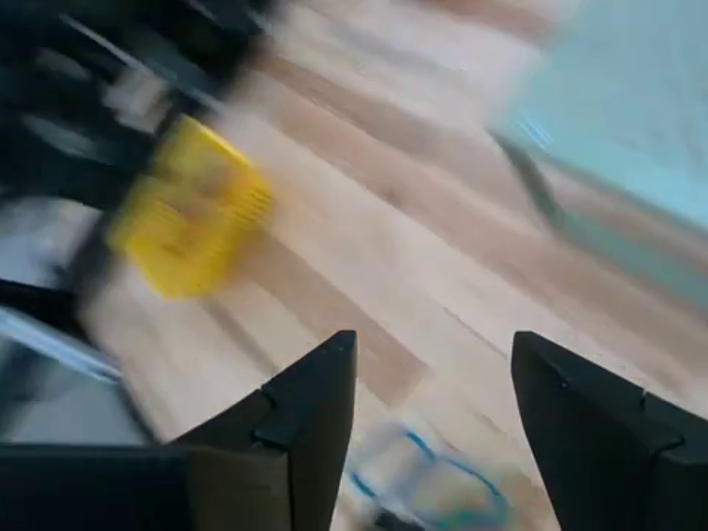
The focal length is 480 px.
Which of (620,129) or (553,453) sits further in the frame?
(620,129)

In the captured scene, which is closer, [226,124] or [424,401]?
[424,401]

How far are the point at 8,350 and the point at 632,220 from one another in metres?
0.73

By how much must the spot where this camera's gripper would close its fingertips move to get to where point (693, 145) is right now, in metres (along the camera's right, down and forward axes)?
(0.121, -0.069, 0.079)

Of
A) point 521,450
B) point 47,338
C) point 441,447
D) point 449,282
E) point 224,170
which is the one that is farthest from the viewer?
point 47,338

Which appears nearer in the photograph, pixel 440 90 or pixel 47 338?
pixel 440 90

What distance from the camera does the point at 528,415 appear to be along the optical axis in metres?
0.09

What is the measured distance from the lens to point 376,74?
46.9 centimetres

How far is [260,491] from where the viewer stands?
0.05 m

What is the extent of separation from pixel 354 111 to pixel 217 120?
0.19 m

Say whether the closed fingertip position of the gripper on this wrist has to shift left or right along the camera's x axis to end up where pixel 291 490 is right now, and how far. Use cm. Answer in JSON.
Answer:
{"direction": "left", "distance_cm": 2.7}

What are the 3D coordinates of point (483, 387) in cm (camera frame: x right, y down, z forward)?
(9.4, 8.8, 34.1)

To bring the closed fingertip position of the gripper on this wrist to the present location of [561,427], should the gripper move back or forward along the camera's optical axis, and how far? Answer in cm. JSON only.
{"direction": "back", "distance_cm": 2.9}

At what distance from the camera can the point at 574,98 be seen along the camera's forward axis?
219mm

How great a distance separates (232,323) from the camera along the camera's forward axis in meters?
0.48

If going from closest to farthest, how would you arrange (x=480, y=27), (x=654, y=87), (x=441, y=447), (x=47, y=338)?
(x=654, y=87) < (x=441, y=447) < (x=480, y=27) < (x=47, y=338)

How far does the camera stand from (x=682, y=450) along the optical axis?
54mm

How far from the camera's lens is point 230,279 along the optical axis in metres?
0.50

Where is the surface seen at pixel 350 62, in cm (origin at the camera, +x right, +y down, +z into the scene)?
(-0.3, -20.7, 49.2)

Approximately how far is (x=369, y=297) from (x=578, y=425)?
338 millimetres

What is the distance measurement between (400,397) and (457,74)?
11.15 inches

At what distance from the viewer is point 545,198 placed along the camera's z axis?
31.9cm

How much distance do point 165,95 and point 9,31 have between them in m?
0.28

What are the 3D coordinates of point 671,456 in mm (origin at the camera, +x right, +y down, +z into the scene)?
(37, 22, 53)

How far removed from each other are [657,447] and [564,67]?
21.8 cm

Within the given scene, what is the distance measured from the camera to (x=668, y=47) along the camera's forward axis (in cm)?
20.2

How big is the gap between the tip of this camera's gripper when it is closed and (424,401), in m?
0.27
